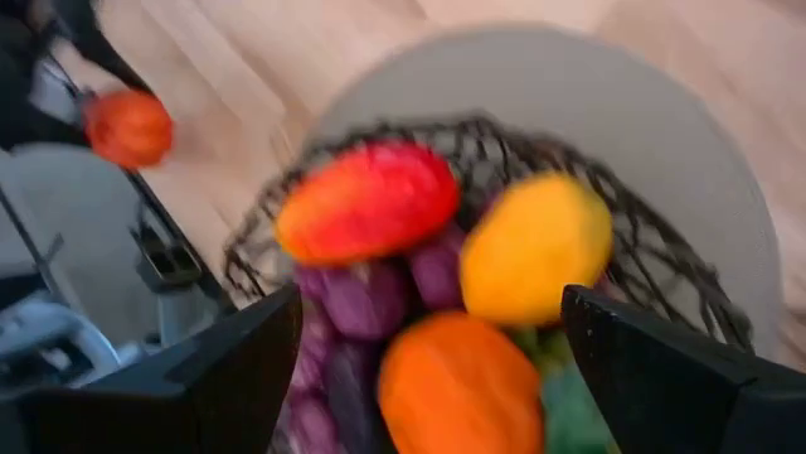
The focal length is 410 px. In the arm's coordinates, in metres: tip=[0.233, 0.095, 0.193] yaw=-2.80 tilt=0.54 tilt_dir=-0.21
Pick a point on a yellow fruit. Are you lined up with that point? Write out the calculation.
Yellow fruit: pixel (538, 245)
Going straight down, the gripper lands at: (504, 260)
Offset right in the image ≈ 0.013 m
Offset up in the image ≈ 0.007 m
Image right, in the arm's axes = (cos(yaw), sin(yaw)) = (cos(-2.80), sin(-2.80)) = (-0.942, -0.335)
Image up, in the arm's axes = (-sin(yaw), cos(yaw)) = (0.335, -0.942)
Move = offset right × image right + offset up × image up = 0.013 × (-0.942, -0.335) + 0.007 × (0.335, -0.942) = (-0.010, -0.011) m
New position = tip + move = (0.233, 0.095) + (-0.010, -0.011) = (0.223, 0.084) m
Length of the move = √((-0.010)² + (-0.011)²) = 0.015 m
Lined up (within 0.02 m)? 0.015 < 0.02, so yes
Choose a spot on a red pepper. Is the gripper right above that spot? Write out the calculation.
Red pepper: pixel (375, 202)
Going straight down, the gripper lands at: (504, 260)
Offset right in the image ≈ -0.064 m
Offset up in the image ≈ 0.025 m
Image right, in the arm's axes = (cos(yaw), sin(yaw)) = (cos(-2.80), sin(-2.80)) = (-0.942, -0.335)
Image up, in the arm's axes = (-sin(yaw), cos(yaw)) = (0.335, -0.942)
Move = offset right × image right + offset up × image up = -0.064 × (-0.942, -0.335) + 0.025 × (0.335, -0.942) = (0.069, -0.002) m
New position = tip + move = (0.233, 0.095) + (0.069, -0.002) = (0.302, 0.093) m
Length of the move = √(0.069² + (-0.002)²) = 0.069 m
Lined up (within 0.02 m)? 0.069 ≥ 0.02, so no
